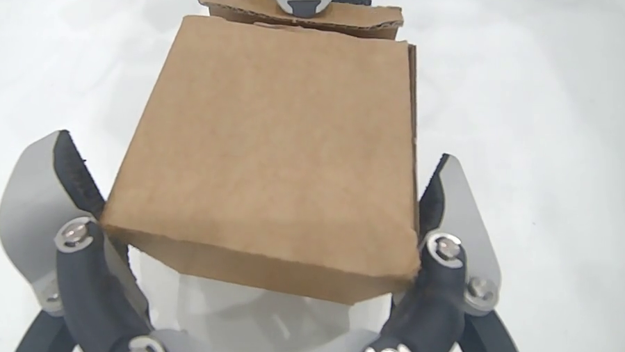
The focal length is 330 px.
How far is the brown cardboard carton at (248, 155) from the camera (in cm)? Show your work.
Real size ~ 8.1 cm
Endpoints: (132, 139), (415, 179)
Size in pixels = sqrt((415 - 132)**2 + (179 - 139)**2) = 286 px
Depth = focal length * real size / size in pixels = 330 * 8.1 / 286 = 9.3 cm
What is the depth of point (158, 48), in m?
0.225
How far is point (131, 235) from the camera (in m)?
0.087
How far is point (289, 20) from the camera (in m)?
0.123
